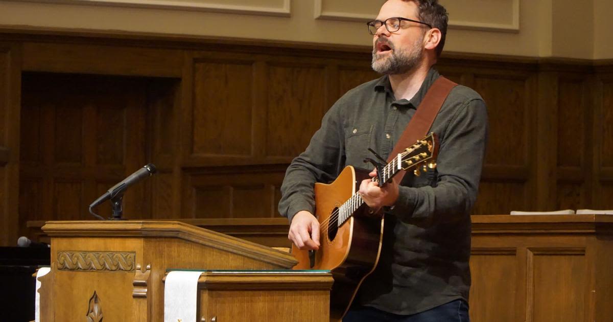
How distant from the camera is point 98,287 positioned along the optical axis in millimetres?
4836

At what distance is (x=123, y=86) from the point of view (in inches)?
739

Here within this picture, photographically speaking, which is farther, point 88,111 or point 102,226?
point 88,111

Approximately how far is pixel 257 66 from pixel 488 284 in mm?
8032

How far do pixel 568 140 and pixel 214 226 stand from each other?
7653mm

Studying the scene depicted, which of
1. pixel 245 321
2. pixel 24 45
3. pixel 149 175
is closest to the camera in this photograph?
pixel 245 321

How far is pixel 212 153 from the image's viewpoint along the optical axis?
1783cm

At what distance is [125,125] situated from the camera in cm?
1881

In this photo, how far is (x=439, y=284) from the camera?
521 centimetres

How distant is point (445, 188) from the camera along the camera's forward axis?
4.99 metres

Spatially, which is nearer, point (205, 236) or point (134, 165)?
point (205, 236)

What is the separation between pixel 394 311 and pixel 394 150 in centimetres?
51

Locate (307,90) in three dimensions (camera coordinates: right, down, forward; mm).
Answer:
(8, -736, 18281)

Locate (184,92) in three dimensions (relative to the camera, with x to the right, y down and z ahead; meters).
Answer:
(-1.23, -0.69, 17.73)

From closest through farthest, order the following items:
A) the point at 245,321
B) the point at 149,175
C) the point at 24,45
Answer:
the point at 245,321 < the point at 149,175 < the point at 24,45

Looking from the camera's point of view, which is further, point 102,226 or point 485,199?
point 485,199

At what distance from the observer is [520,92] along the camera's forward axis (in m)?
19.4

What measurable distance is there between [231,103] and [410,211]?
43.2 feet

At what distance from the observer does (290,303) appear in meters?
4.72

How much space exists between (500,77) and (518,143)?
75 centimetres

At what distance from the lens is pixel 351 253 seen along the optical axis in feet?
16.9

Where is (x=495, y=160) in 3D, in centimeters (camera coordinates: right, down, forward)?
(206, 0, 1917)

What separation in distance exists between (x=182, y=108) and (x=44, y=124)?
161 centimetres
